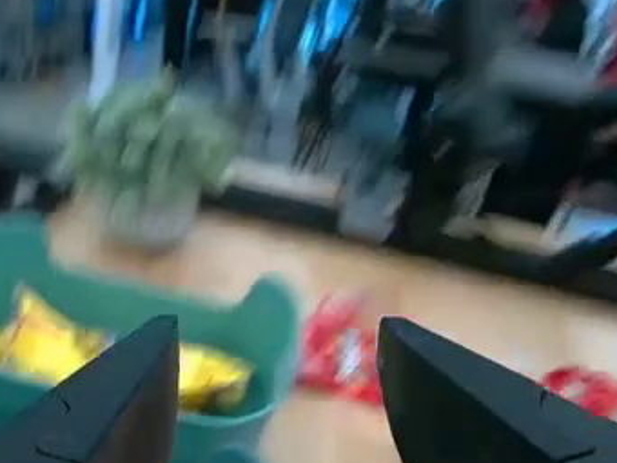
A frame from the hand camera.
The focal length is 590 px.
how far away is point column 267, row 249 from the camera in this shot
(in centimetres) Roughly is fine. Approx. 58 centimetres
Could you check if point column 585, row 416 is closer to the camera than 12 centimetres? Yes
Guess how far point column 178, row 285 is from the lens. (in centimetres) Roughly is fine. Approx. 49 centimetres
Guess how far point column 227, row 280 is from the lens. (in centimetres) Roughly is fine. Approx. 51 centimetres
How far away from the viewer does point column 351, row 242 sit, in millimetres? Approx. 631 millimetres
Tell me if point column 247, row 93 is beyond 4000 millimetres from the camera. No
